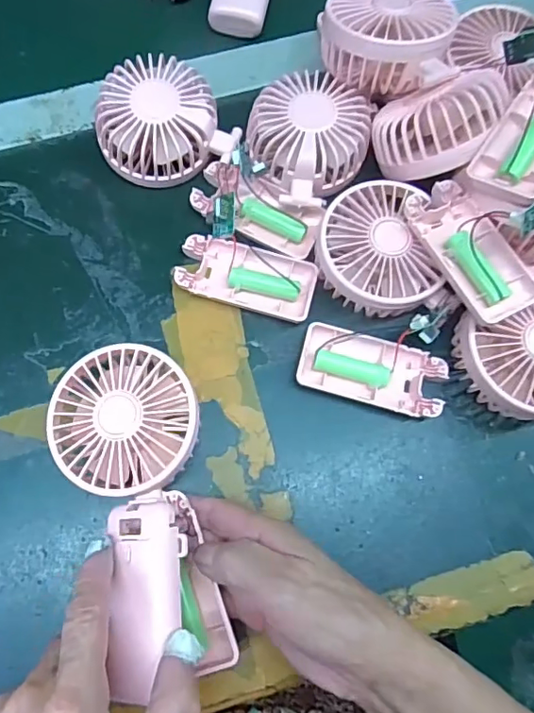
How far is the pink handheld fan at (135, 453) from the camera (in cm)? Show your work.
Edge pixels: (116, 344), (198, 675)
Physical size ~ 18.6 cm
Apparent size = sqrt((198 - 116)**2 + (675 - 344)**2) = 341 px
Focal length ~ 540 px
Depth = focal length * physical size / apparent size = 540 * 18.6 / 341 = 29.5 cm
